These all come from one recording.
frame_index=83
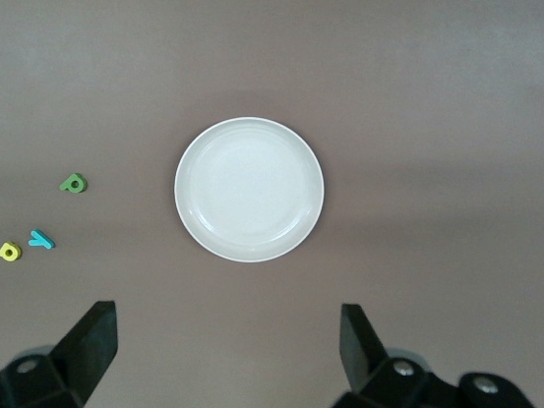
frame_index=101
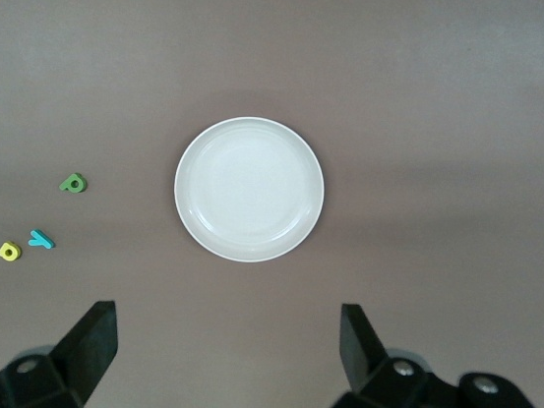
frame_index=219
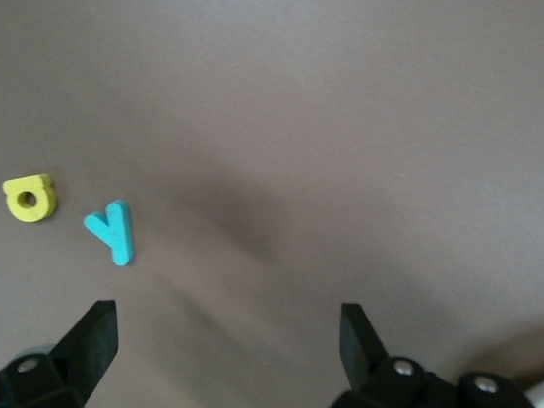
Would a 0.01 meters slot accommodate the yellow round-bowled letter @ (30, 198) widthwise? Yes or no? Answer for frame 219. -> No.
